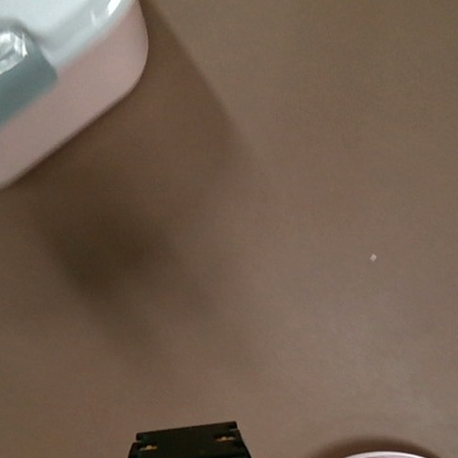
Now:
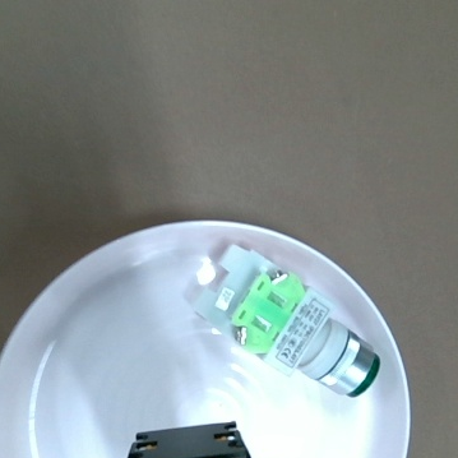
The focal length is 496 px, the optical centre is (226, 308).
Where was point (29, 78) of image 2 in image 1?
[231, 412]
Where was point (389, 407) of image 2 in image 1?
out of view
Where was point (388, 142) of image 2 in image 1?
[430, 368]
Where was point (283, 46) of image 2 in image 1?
[351, 344]
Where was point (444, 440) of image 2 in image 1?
out of view
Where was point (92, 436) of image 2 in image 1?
out of view
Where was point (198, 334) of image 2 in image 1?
out of view
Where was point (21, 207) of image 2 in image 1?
out of view
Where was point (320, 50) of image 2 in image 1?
[372, 337]
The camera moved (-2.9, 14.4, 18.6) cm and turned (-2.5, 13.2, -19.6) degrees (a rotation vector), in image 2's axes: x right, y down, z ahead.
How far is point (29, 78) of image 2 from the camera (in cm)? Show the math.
In image 1: (231, 412)
Lens distortion: small
With the camera's turn undone = (231, 412) rotated by (2.5, -13.2, 19.6) degrees = (85, 369)
Disparity in y = 369 - 78 = 291 px
Pixels from centre = 369 - 308 = 61 px
Depth = (focal length * move down - pixels from centre * move ahead) / disparity = (496 * 14.4 - 61 * 18.6) / 291 = (7142.4 - 1134.6) / 291 = 6007.8 / 291 = 20.6 cm
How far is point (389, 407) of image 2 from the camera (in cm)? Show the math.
In image 1: out of view, so can't triangulate
Depth: about 23.2 cm
